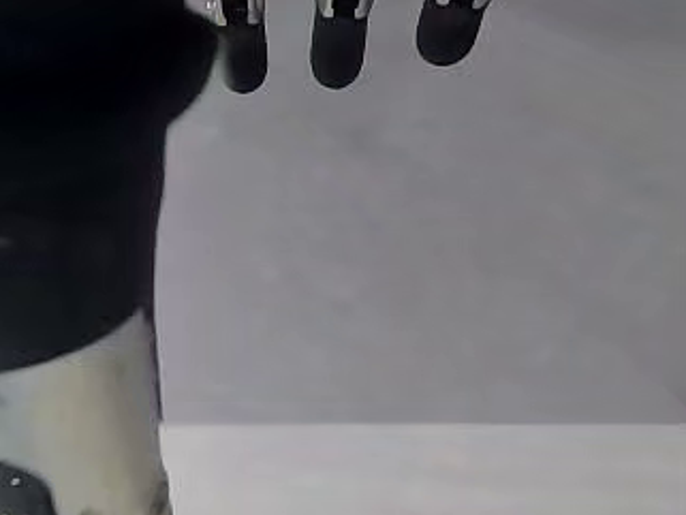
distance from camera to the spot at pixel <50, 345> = 6.1 cm
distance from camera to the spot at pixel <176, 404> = 117.5 cm
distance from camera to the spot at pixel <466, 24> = 19.1 cm
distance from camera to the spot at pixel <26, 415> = 6.1 cm
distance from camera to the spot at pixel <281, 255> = 116.3 cm
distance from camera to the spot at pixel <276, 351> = 118.6 cm
